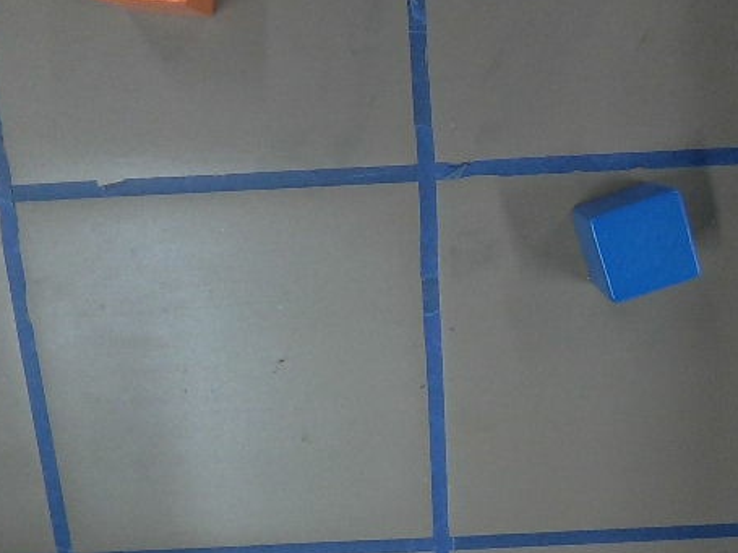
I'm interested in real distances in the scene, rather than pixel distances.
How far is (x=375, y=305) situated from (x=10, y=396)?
0.23 m

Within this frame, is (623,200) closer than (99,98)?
Yes

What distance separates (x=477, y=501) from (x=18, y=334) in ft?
0.99

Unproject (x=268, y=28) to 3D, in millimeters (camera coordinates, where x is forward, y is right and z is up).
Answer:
(427, -55, 137)

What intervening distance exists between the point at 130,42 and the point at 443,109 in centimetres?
17.7

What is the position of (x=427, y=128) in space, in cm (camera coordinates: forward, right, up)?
(43.2, 3.3, 8.4)

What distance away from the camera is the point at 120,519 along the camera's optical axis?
49.2 cm

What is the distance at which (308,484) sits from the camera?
0.48 meters

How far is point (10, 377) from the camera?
0.48m

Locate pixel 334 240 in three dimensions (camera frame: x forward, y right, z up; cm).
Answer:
(44.8, -2.0, 2.1)

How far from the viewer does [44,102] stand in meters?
0.44

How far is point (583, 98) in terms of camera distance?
42.3cm

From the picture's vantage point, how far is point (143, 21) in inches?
16.96

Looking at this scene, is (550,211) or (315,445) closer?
(550,211)

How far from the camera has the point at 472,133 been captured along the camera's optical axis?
0.43 meters

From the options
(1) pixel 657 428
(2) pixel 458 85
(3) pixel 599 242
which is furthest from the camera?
(1) pixel 657 428

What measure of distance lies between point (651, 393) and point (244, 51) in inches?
12.36

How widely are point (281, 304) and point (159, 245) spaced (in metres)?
0.08

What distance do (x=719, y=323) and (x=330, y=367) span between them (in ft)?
0.78

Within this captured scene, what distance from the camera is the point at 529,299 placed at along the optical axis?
0.45 meters

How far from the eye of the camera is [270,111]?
1.429ft

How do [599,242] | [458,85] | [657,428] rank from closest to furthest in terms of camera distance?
[599,242] < [458,85] < [657,428]

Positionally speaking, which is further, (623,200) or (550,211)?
(550,211)
